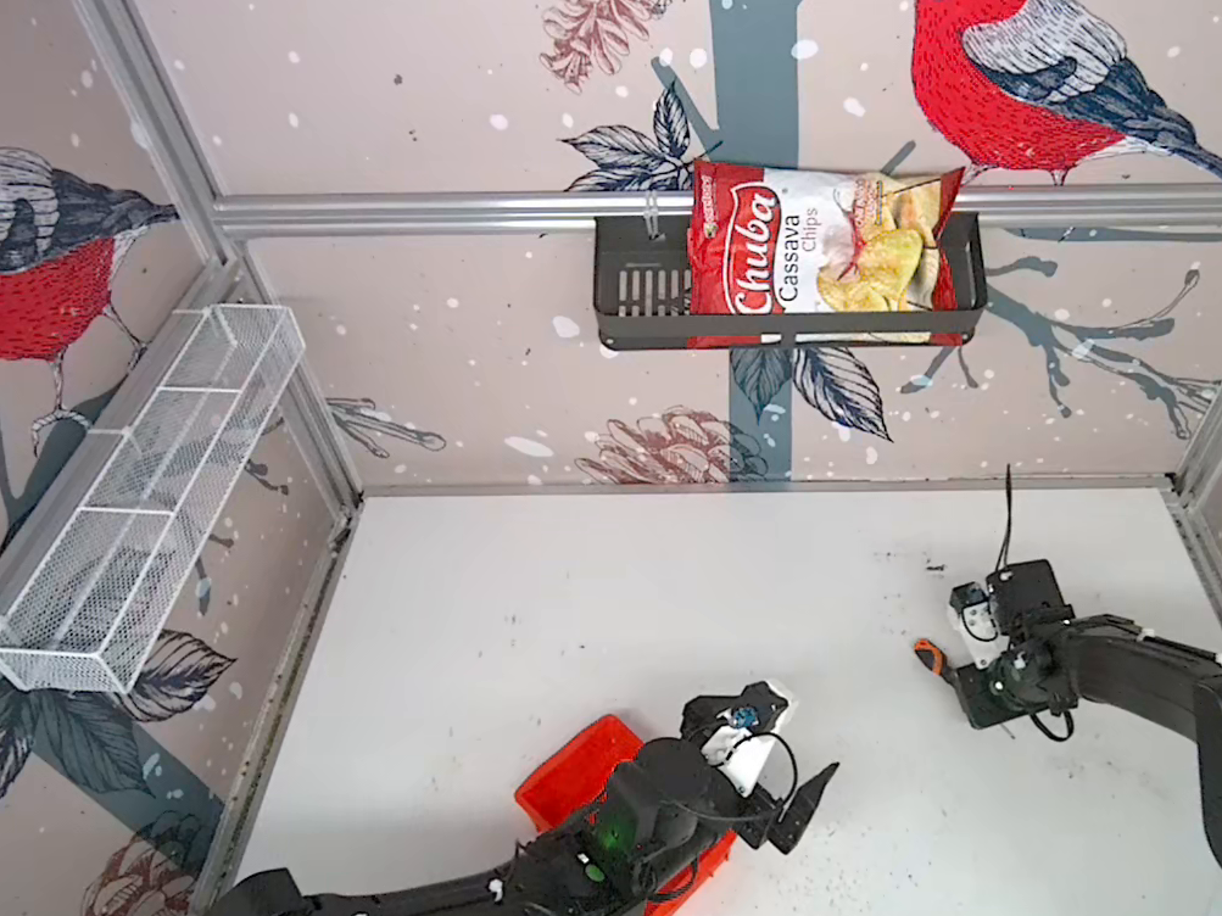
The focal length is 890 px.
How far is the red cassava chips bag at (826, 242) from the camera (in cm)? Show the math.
True span ≈ 13.5 cm
Opposite edges: (824, 314), (828, 170)
Span in the image = √((828 - 824)² + (314 - 170)²) = 144 px
Distance = focal length × true span / span in the image = 890 × 13.5 / 144 = 83.4 cm
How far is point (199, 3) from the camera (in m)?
0.807
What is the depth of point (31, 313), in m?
0.731
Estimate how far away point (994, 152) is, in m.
0.938
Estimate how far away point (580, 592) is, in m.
1.120
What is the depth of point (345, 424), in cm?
119.0
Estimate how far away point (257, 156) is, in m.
0.915
